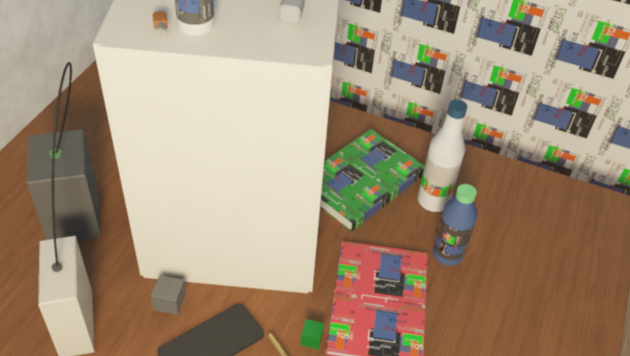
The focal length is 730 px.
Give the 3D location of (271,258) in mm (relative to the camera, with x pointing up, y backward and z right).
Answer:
(-125, -1137, -67)

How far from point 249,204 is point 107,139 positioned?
0.49 meters

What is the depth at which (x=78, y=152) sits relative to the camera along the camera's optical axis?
1173mm

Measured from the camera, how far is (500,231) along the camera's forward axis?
1.31 metres

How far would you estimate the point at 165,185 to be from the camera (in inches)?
40.66

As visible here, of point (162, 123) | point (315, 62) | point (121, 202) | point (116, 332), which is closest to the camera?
point (315, 62)

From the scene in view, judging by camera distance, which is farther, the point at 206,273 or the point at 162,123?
the point at 206,273

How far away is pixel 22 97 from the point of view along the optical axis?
54.80 inches

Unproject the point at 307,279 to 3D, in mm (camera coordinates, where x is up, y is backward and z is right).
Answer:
(-162, -1171, -12)

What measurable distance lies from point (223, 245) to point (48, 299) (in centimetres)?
26.3

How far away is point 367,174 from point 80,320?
57.6 centimetres

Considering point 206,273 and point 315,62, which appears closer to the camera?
point 315,62

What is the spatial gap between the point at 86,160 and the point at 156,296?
253 millimetres

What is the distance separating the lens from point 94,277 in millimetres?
1198

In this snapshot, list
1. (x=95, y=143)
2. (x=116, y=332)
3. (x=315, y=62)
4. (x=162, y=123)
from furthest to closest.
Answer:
(x=95, y=143) > (x=116, y=332) > (x=162, y=123) > (x=315, y=62)

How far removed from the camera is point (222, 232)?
110.0 cm

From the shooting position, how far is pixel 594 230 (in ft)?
4.34

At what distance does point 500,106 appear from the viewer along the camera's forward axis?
1.55 meters

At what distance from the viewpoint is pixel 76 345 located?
1.08 m

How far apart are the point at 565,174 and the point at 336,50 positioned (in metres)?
0.57

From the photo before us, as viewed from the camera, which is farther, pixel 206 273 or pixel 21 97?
pixel 21 97

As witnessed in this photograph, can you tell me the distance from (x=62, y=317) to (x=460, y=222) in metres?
0.62

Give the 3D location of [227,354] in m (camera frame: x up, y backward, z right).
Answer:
(-0.267, -1.105, -0.132)
